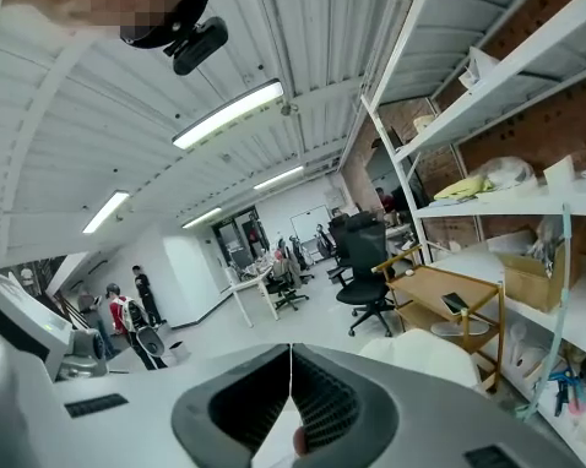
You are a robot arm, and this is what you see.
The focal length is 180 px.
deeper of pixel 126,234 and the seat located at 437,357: Pixel 126,234
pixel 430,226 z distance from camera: 2.00 m
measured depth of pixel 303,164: 4.34 m
